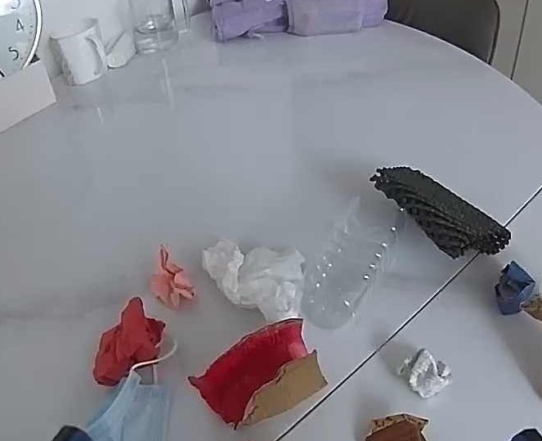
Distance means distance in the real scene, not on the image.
Please compute the straight-line distance between pixel <465, 315> and pixel <230, 7>. Just about 0.700 meters.
Compute the depth of pixel <360, 303> in camera coordinates. 0.450 meters or so.
how far away is pixel <20, 363> from the camera in this shot It's 0.427 meters away.
Could you estimate how far pixel <230, 7> is from the camera? 0.873 meters or so.
Is pixel <323, 246> nearer to the point the photo was taken from than pixel <465, 315>? Write 1 for yes and 0 for no. 0
Estimate depth: pixel <480, 241>. About 0.448 meters.
Kindly provide the distance between pixel <253, 29> and pixel <360, 303>. Roughly 0.621 meters in a straight line.
